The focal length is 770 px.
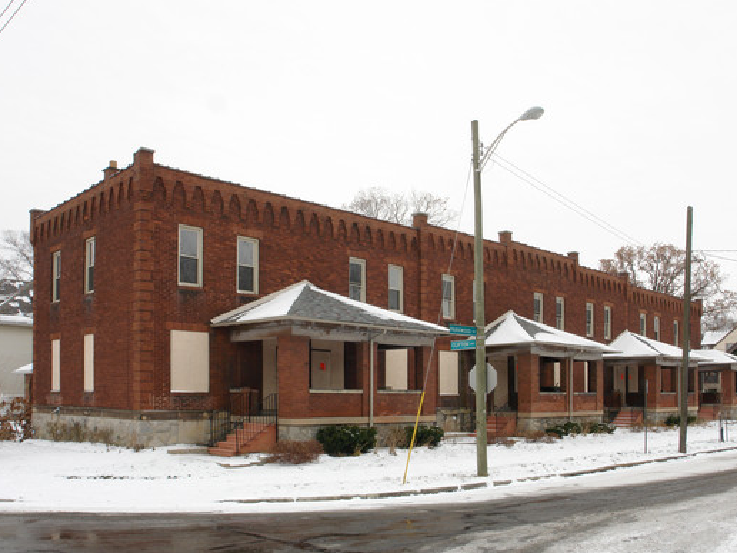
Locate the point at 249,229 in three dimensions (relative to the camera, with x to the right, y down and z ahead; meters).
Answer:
(-3.77, -1.49, 24.15)

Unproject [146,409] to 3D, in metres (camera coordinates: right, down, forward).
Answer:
(-6.14, 3.67, 21.04)

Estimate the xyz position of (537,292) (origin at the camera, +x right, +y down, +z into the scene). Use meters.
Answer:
(8.20, 0.76, 37.34)

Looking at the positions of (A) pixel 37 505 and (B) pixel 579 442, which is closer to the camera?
(A) pixel 37 505

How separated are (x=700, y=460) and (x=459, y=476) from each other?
32.7 ft

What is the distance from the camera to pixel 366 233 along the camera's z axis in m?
28.3

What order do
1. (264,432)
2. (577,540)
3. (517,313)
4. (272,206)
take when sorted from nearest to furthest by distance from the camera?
(577,540) < (264,432) < (272,206) < (517,313)

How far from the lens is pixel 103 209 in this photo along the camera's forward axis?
23.8 meters

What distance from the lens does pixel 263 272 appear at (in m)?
24.4

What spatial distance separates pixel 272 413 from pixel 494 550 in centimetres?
1268

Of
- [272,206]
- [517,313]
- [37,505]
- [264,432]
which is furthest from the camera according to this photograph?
[517,313]

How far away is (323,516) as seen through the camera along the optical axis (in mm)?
12398

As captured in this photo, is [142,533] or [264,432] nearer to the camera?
[142,533]

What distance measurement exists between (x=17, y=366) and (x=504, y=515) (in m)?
41.3

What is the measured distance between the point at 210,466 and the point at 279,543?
364 inches

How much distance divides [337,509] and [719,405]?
39124 mm

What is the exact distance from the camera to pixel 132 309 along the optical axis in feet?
70.8

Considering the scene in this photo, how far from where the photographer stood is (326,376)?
25.5m

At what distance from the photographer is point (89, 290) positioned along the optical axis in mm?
24598

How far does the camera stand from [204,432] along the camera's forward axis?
864 inches

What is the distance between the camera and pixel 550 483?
1719 cm

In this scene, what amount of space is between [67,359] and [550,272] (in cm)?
2336

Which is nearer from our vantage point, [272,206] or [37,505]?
[37,505]
